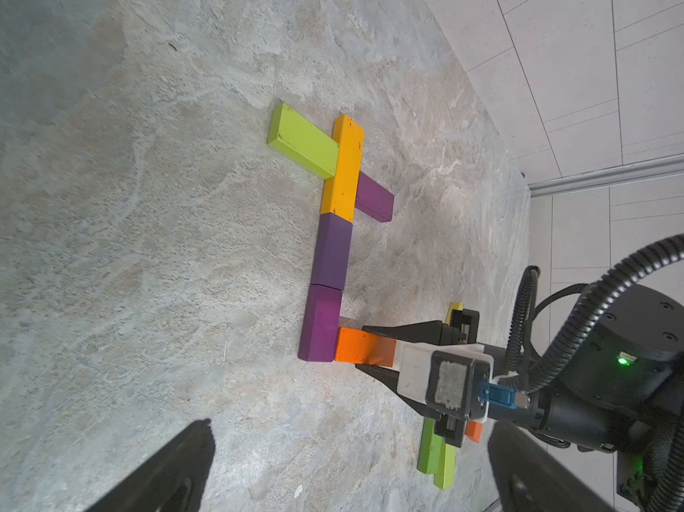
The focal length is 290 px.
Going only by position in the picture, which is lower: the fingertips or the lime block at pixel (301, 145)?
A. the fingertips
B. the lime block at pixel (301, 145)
A.
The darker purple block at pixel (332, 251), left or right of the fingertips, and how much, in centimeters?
left 1.9 centimeters
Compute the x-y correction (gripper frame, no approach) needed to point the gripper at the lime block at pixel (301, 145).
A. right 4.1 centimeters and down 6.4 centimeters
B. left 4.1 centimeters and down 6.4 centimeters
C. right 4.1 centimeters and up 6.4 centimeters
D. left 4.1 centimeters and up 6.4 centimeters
D.
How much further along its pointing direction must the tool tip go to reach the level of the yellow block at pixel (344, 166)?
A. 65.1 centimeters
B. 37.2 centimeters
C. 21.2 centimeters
C.
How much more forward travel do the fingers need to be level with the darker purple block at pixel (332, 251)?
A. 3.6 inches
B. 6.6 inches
B.
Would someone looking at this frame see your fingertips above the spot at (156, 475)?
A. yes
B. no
A.
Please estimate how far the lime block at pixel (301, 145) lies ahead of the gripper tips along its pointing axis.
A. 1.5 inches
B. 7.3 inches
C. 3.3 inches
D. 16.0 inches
B.
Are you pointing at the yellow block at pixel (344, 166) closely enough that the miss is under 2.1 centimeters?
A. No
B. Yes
A.
